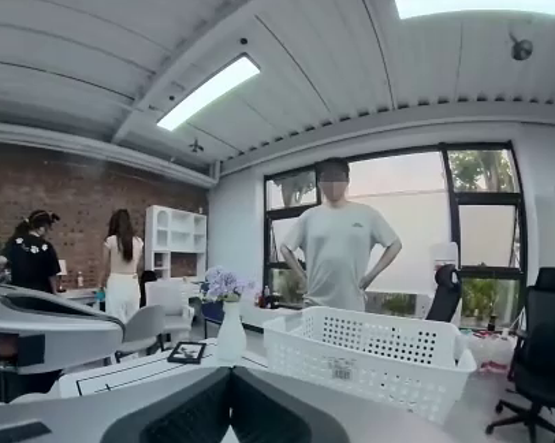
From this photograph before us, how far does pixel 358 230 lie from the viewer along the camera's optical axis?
3.983 feet

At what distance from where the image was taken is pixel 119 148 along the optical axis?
219.7 centimetres

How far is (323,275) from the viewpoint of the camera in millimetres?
1215

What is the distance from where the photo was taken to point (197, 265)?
3.422m

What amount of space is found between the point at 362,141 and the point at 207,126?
2.014m

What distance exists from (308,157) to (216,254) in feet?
7.316

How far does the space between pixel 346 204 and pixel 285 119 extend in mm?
1865

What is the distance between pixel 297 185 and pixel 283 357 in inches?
125.36

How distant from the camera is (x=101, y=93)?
5.293 ft

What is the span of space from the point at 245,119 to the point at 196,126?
0.668m

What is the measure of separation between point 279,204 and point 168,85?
7.570ft

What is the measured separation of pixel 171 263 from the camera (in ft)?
9.932

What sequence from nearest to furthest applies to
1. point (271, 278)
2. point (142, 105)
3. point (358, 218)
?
point (358, 218) → point (142, 105) → point (271, 278)

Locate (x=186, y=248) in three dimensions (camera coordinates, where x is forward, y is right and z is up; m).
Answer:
(3.110, -1.464, -0.399)

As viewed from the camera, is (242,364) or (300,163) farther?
(300,163)

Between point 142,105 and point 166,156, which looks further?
point 166,156

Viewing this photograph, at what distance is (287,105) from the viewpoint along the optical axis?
2417 millimetres

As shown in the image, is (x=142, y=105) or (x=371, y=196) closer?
(x=142, y=105)

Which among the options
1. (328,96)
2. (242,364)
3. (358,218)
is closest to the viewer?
(242,364)

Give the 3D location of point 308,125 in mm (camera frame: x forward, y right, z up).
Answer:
(2805, 434, 1300)

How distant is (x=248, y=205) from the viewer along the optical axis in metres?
3.427

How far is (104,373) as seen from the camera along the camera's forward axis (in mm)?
345

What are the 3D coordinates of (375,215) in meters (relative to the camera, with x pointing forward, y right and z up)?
(1.252, 0.593, 0.051)
